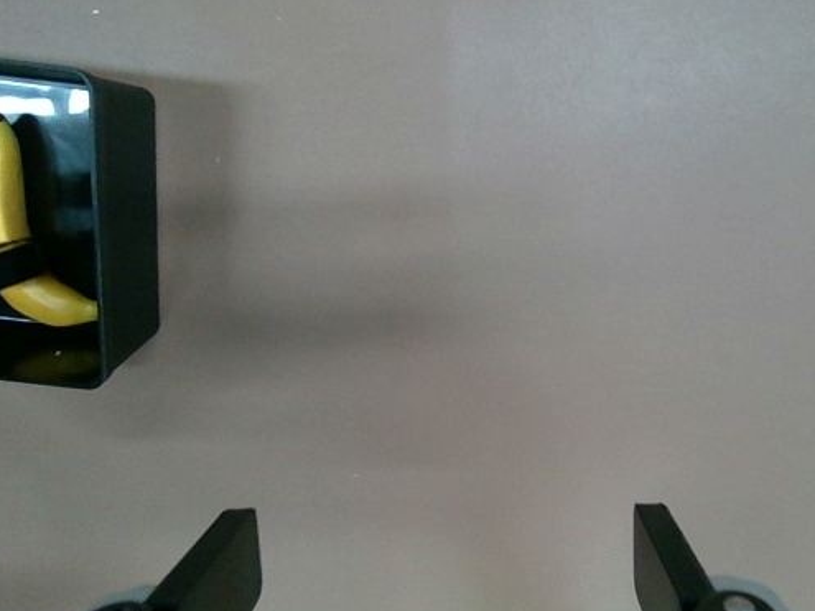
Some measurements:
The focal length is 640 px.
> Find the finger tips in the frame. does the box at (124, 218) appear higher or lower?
higher
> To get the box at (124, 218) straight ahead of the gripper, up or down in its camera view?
up
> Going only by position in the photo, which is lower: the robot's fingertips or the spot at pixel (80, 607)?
the spot at pixel (80, 607)
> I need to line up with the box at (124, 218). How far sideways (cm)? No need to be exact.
left 27 centimetres
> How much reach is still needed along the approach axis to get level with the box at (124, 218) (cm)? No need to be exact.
35 centimetres
